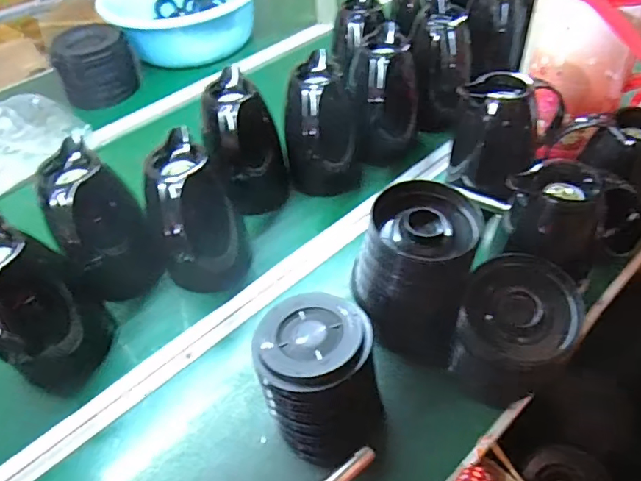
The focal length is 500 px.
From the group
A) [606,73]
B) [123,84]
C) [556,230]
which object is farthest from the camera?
[123,84]

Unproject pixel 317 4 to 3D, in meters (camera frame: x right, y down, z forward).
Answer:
(-0.007, -0.599, 1.278)

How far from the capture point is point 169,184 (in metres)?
0.609

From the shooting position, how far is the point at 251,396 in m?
0.626

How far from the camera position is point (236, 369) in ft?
2.138

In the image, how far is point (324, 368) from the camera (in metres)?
0.481

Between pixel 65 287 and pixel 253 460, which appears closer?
pixel 253 460

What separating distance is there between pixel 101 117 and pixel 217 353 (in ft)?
2.363

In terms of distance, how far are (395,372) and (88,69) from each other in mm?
906

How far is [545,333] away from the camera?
533 millimetres

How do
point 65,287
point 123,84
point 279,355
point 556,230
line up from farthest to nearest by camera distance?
point 123,84 → point 65,287 → point 556,230 → point 279,355

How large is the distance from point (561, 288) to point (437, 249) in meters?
0.138

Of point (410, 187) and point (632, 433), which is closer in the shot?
point (410, 187)

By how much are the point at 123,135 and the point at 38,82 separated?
26.0cm

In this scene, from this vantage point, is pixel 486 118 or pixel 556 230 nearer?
pixel 556 230

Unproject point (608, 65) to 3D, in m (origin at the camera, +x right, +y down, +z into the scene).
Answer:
(0.438, -0.266, 0.748)

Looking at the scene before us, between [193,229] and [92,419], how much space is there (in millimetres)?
265

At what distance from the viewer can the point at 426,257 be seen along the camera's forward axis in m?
0.539

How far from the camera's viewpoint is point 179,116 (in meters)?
1.107

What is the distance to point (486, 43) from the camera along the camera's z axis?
96.9 cm

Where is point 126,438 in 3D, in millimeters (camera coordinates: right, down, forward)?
(-229, 234, 603)

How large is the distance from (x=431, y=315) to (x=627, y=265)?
34.2 centimetres

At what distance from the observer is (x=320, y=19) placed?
51.69 inches
